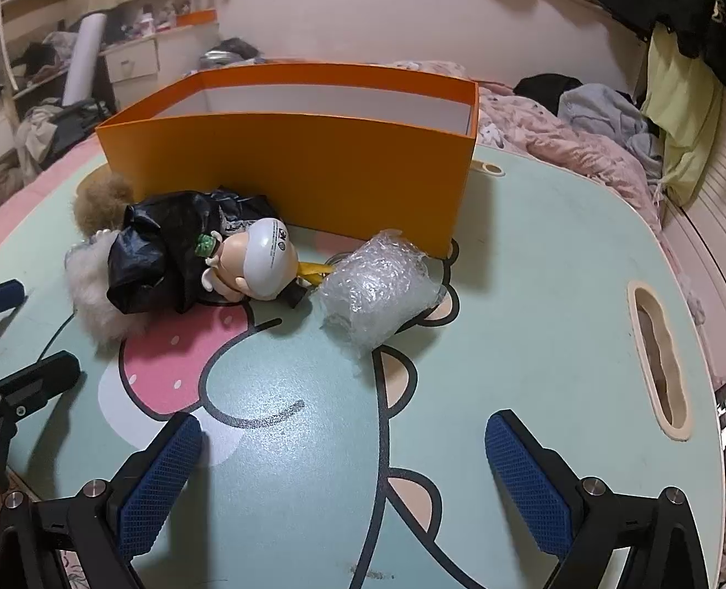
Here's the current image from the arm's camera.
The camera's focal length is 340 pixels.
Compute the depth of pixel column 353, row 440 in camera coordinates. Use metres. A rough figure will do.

0.11

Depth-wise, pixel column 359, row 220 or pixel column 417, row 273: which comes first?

pixel column 417, row 273

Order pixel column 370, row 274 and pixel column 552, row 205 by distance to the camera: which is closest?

pixel column 370, row 274

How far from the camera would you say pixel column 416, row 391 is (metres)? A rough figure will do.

0.13

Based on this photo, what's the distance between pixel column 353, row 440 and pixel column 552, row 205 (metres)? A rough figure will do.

0.22

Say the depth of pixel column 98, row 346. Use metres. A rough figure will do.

0.13

